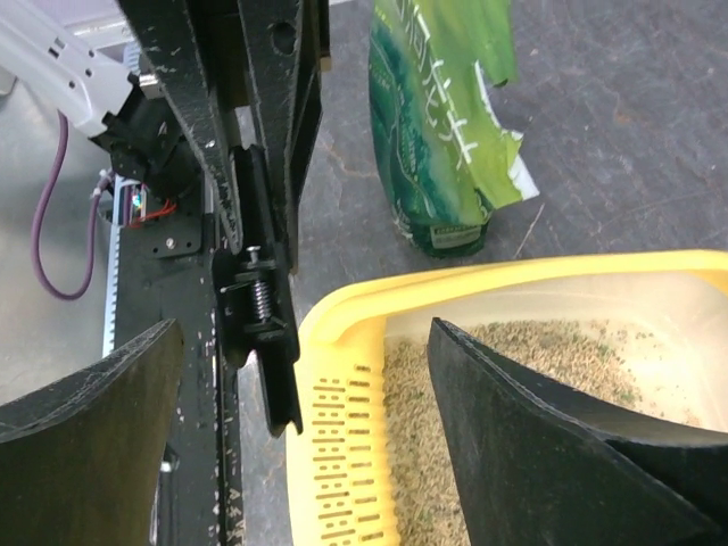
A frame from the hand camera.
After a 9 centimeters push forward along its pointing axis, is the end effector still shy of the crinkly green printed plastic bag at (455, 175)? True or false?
true
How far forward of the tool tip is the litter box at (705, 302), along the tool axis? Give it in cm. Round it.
13 centimeters
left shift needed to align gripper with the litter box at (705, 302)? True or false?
false
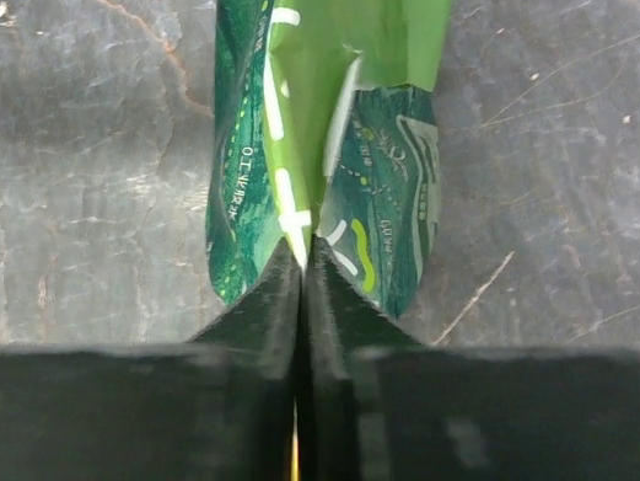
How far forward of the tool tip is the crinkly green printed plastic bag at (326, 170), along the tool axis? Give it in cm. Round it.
1 centimeter
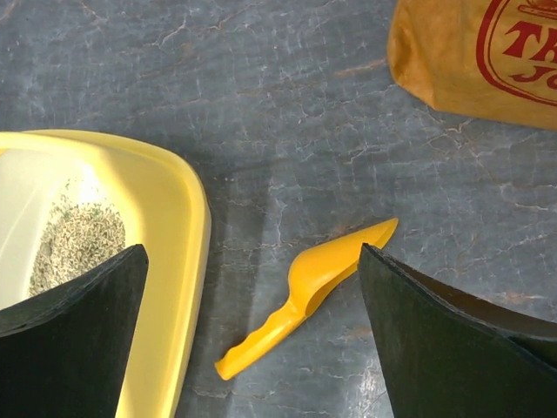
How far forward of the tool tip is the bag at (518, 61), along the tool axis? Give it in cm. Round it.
16 centimeters
